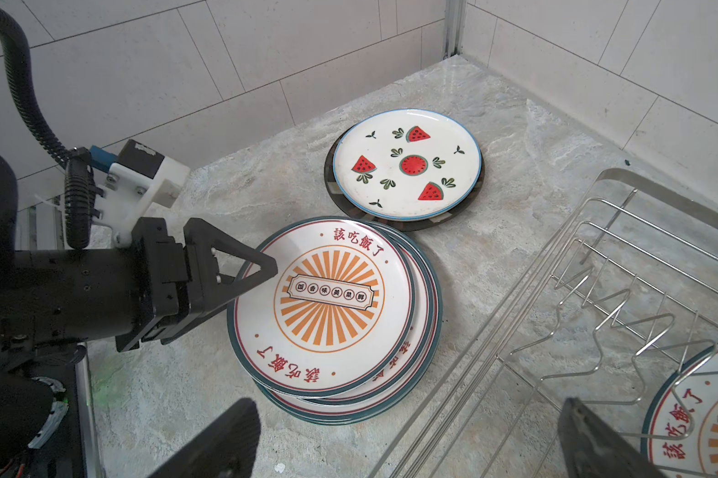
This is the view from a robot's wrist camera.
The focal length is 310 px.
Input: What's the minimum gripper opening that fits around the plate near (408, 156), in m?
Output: Around 0.206 meters, I'd say.
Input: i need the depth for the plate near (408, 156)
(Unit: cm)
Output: The depth is 44.9 centimeters.
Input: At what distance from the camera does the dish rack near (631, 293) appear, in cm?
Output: I'd say 34.6 centimeters.
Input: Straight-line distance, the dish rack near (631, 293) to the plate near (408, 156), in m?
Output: The distance is about 0.319 meters.
